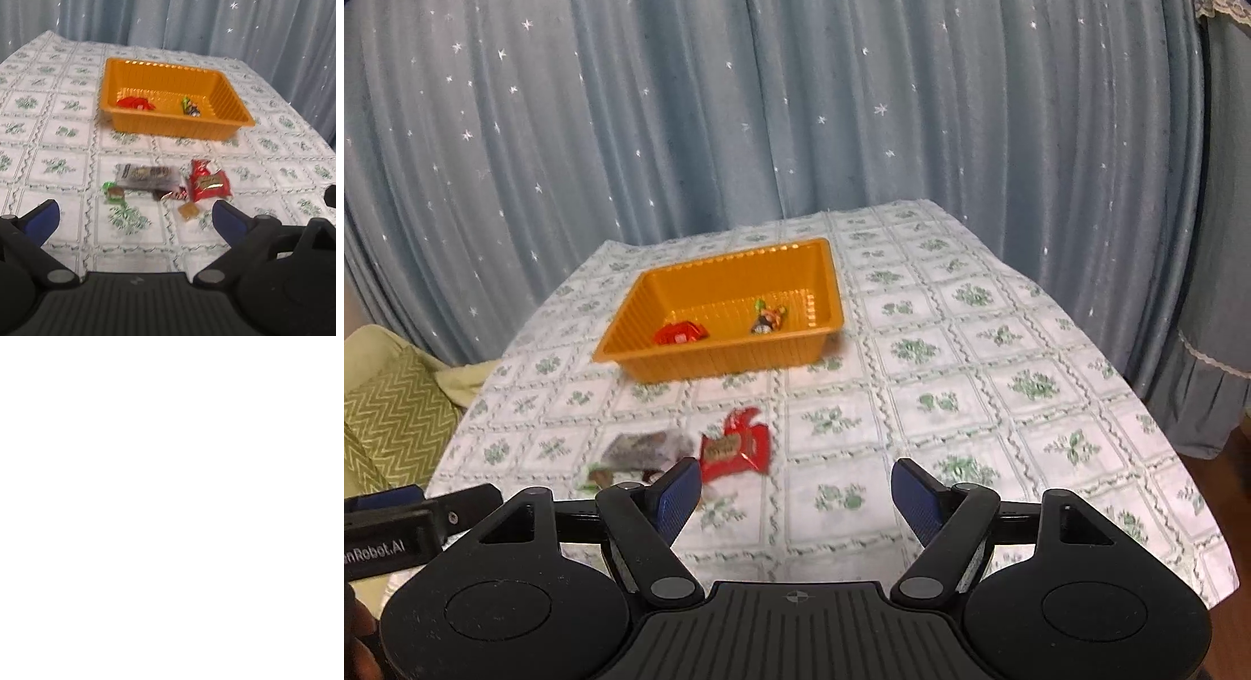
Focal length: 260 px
Please determine how far apart the orange ribbed plastic tray at pixel (x=229, y=101) and the red foil packet at pixel (x=210, y=186) are. Use centimeters. Answer in JSON.

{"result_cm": 24.0}

Which is at less depth: the orange ribbed plastic tray at pixel (x=229, y=101) or the red foil packet at pixel (x=210, y=186)? Answer in JSON.

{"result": "red foil packet"}

Estimate the camera's range to the surface at (x=335, y=44). Use centimeters. Answer in JSON.

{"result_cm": 103.6}

Out of the surface at (x=44, y=4) and the surface at (x=195, y=17), which is closer in? Answer in JSON.

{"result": "surface at (x=44, y=4)"}

ok so the surface at (x=214, y=45) and the surface at (x=44, y=323), which one is further away from the camera in this shot
Answer in JSON.

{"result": "surface at (x=214, y=45)"}

i need the depth for the surface at (x=153, y=37)
Use centimeters. Answer in JSON.

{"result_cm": 83.8}

What's the depth to the surface at (x=181, y=50), in centimeters? Answer in JSON.

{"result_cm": 93.0}

